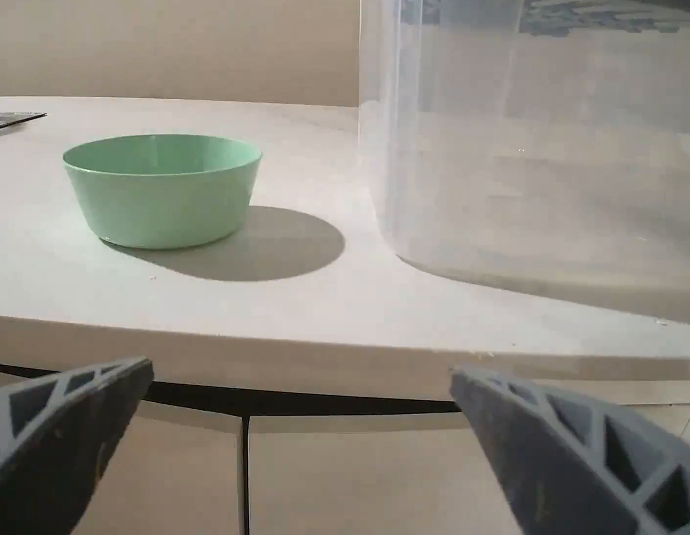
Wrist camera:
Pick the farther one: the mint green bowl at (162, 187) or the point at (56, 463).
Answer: The more distant is the mint green bowl at (162, 187).
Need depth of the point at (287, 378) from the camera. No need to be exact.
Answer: Looks like 194 mm.
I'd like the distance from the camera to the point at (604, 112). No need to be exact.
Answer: It's 214 mm away.
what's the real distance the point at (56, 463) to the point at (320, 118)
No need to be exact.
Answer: Around 773 mm.
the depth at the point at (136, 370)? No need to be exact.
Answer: 102 mm or so.
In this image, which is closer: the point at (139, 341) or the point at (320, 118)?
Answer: The point at (139, 341) is nearer the lens.
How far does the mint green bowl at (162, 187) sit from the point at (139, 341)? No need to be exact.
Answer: Looks like 81 mm.
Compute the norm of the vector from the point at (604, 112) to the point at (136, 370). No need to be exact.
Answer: About 222 mm.
